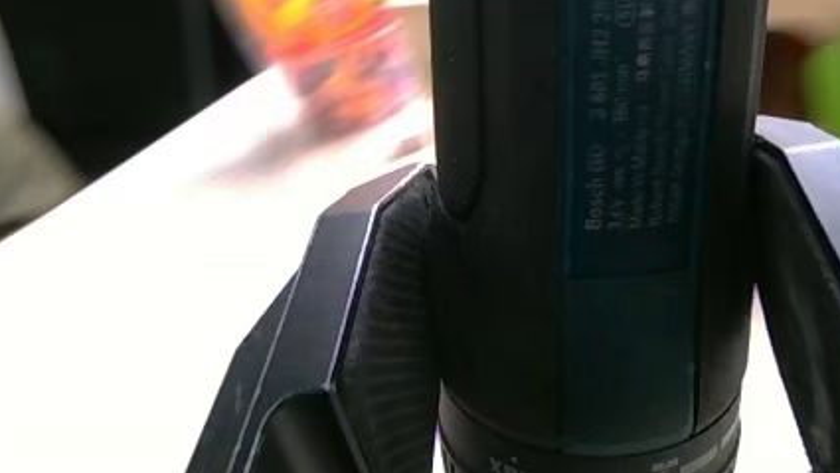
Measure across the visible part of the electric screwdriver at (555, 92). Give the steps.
Real size ≈ 3.0 cm
Edges: (435, 92), (756, 92)
Apparent size = 756 - 435 = 321 px
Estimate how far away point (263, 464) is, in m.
0.057
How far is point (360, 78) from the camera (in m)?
0.558
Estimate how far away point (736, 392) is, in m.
0.087
